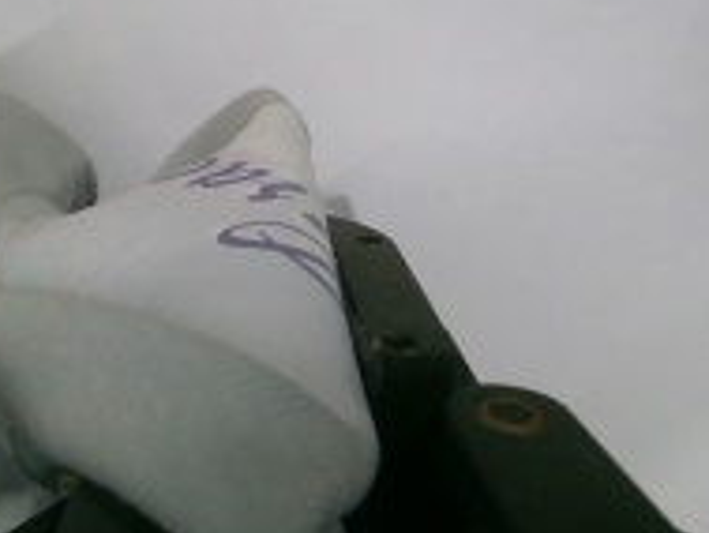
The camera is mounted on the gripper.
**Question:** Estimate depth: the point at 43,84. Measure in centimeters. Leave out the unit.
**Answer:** 43.3

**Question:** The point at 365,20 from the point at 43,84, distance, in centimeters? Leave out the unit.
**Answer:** 18.3

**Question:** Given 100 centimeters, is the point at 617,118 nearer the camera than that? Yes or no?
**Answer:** Yes.

